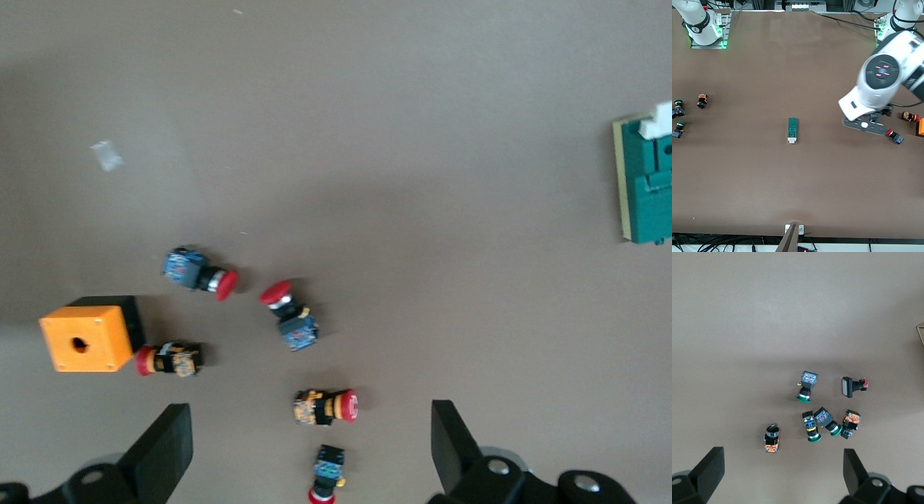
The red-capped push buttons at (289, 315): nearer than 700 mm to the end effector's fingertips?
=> Yes
